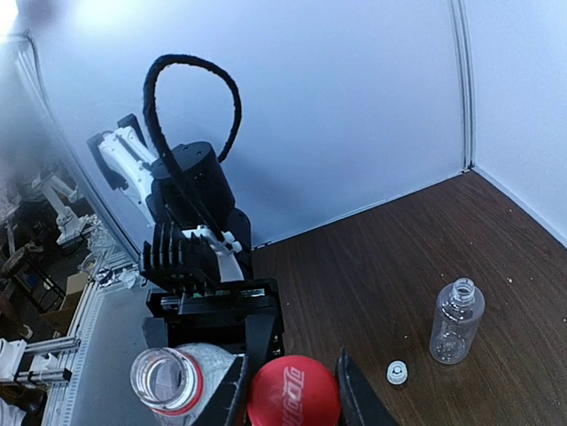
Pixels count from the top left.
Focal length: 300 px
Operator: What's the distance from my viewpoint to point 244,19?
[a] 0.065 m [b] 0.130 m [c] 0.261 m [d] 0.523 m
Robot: [d]
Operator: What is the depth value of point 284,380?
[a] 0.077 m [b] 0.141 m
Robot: [a]
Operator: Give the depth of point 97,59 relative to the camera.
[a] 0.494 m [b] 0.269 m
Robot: [a]
